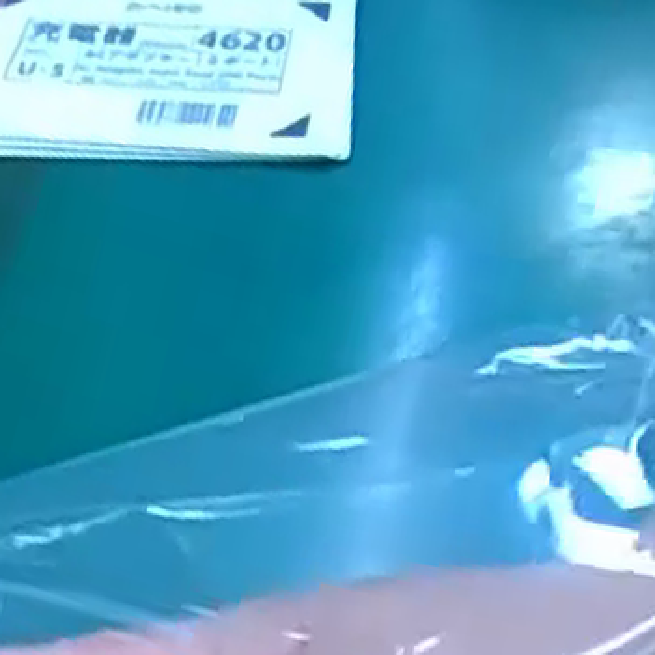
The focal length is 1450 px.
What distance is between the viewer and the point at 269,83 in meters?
0.53

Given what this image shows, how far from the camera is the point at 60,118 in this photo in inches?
20.02

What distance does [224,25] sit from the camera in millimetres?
551

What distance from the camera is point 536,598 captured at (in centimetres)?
29.5

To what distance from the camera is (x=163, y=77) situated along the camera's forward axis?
1.733 ft

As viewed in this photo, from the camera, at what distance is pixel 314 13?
0.55 meters

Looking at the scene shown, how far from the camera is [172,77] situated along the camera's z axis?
529 mm
